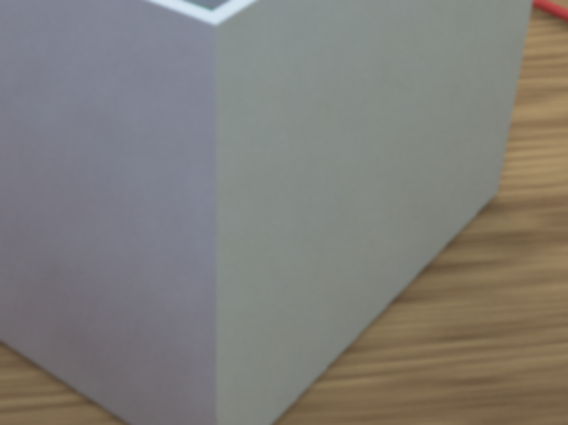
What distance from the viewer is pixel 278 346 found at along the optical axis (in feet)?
1.209

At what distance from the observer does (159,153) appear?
0.302 m

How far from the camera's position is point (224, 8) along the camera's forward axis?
0.889 feet

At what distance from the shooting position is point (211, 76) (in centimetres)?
27.4
